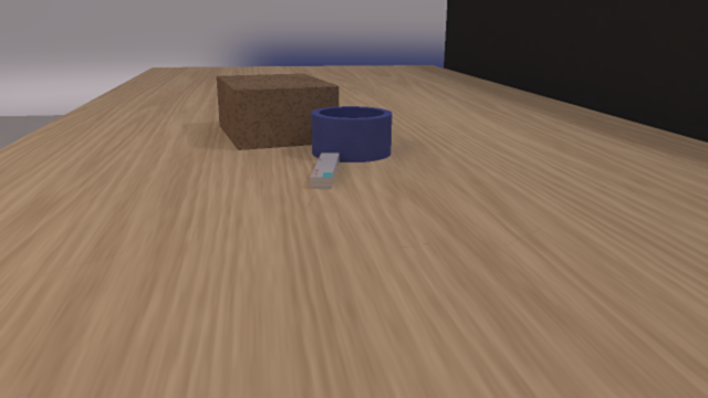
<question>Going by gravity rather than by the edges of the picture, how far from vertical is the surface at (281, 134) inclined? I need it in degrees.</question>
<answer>About 0°.</answer>
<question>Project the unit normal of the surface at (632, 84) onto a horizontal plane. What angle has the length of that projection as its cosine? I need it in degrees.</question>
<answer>About 0°.</answer>
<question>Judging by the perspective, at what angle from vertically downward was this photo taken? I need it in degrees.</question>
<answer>About 72°.</answer>
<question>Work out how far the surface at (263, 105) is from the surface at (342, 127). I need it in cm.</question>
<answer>About 11.6 centimeters.</answer>
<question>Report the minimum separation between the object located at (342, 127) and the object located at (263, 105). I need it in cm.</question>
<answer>About 0.9 centimeters.</answer>
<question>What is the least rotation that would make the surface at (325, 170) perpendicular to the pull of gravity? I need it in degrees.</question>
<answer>About 1°.</answer>
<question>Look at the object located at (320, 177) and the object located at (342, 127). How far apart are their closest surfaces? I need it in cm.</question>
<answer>About 0.6 centimeters.</answer>
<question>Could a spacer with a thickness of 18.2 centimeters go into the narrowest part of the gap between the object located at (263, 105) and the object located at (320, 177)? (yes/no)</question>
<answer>No.</answer>
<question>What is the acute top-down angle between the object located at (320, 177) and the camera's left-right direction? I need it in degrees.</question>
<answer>About 87°.</answer>
